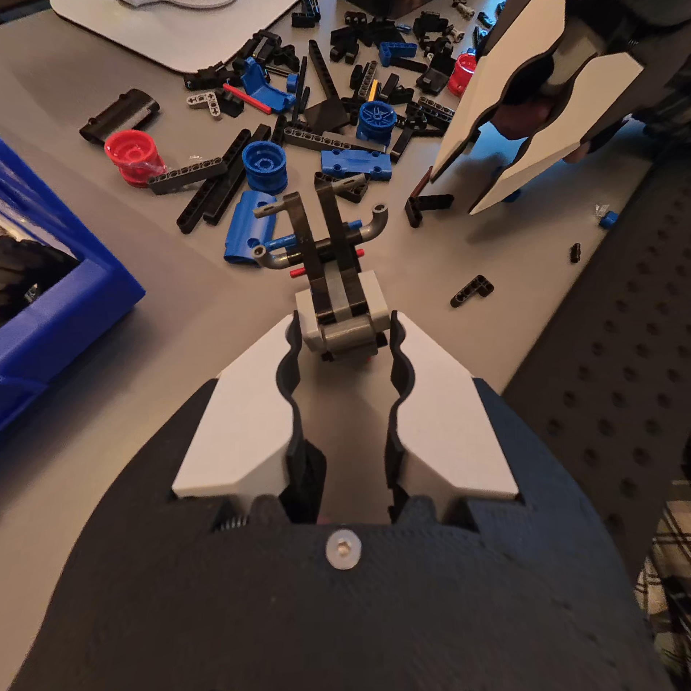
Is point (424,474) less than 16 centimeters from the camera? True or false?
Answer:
true
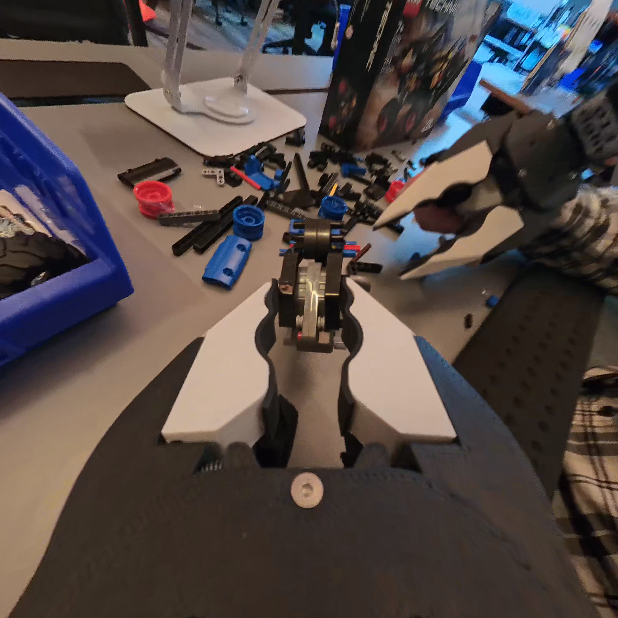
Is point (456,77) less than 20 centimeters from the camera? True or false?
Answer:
false
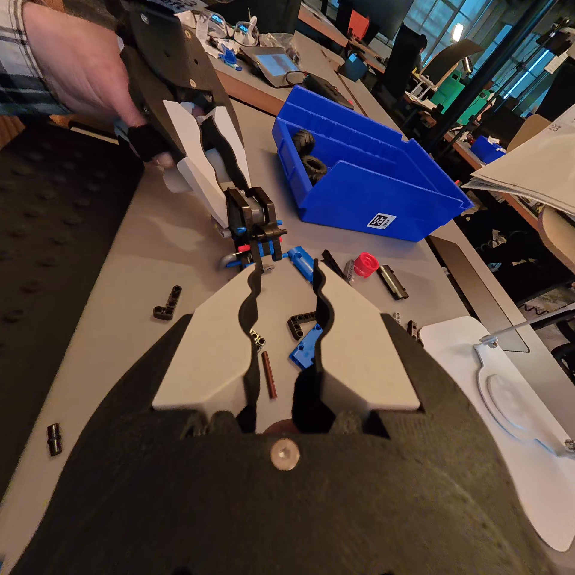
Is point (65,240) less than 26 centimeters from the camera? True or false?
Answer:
true
